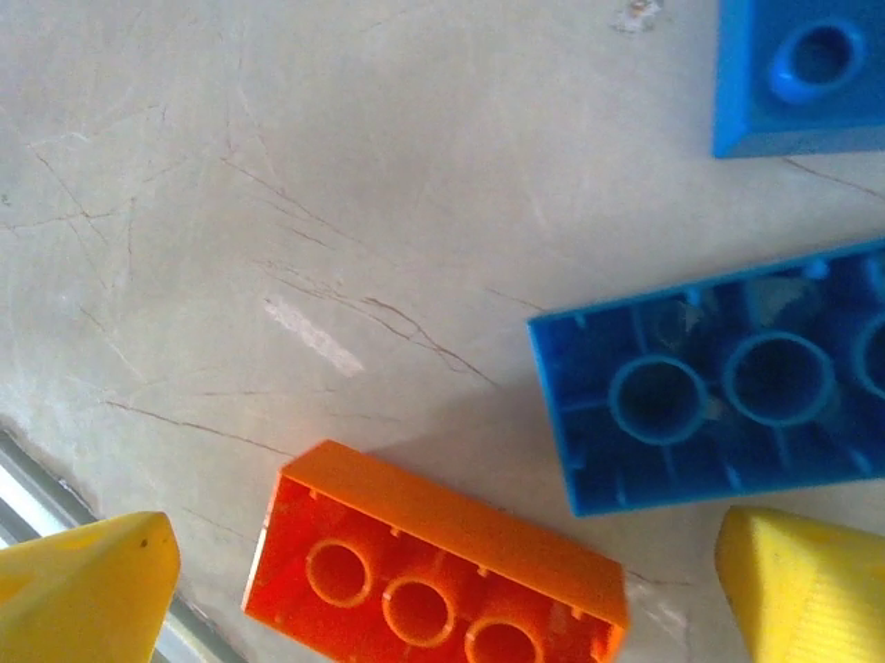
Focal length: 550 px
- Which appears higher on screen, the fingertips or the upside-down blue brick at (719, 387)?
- The upside-down blue brick at (719, 387).
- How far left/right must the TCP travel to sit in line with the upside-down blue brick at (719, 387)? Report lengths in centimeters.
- Right by 4cm.
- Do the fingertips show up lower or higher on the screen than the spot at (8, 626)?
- Higher.
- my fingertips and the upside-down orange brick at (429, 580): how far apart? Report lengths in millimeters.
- Roughly 8mm.
